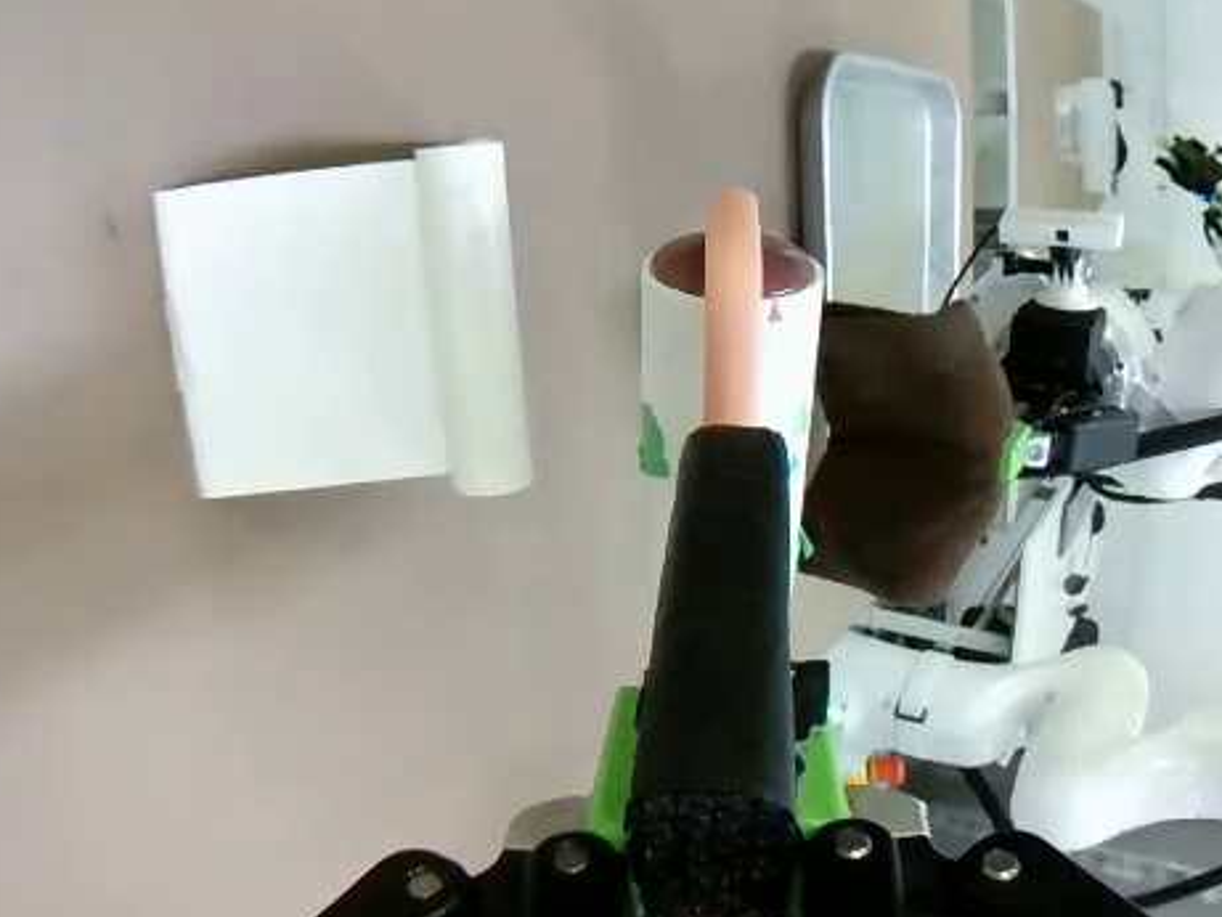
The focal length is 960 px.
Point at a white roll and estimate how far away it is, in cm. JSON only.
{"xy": [462, 178], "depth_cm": 26.6}
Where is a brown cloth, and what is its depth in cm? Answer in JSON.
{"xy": [905, 494], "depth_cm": 46.1}
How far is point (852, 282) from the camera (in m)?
0.702
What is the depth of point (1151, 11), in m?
2.936
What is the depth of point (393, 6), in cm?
33.6
